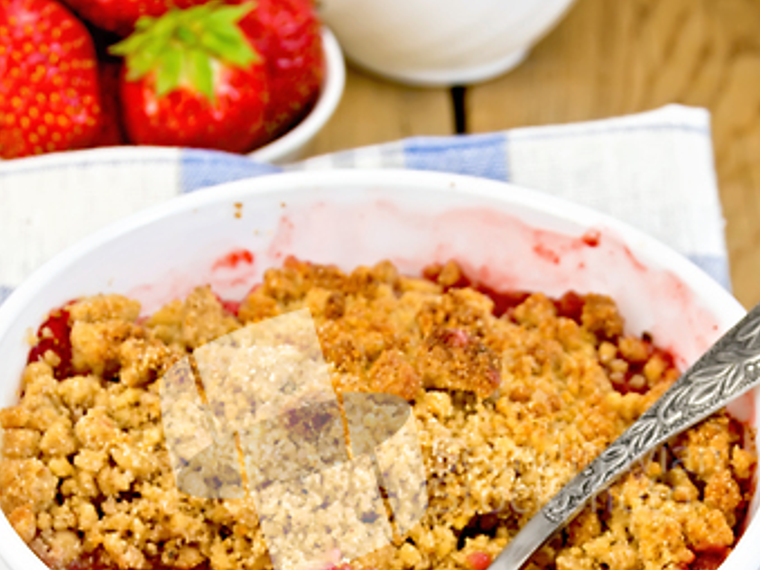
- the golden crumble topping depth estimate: 29.6 cm
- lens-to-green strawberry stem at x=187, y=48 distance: 36.4 cm
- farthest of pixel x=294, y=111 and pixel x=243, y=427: Pixel x=294, y=111
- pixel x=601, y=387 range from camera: 30.2 cm
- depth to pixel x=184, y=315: 30.8 cm
